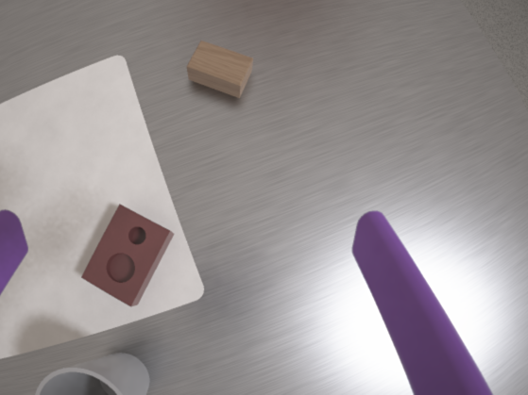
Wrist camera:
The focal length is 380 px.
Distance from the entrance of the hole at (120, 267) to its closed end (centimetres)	1.0
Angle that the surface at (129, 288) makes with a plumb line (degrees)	90
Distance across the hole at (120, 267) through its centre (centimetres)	2.5
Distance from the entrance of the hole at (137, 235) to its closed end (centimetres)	1.6
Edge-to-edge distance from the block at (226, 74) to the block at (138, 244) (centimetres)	14.4
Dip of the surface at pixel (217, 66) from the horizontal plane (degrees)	0
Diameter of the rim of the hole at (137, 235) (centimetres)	1.5
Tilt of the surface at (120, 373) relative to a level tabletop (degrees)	84
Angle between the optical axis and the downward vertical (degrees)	13
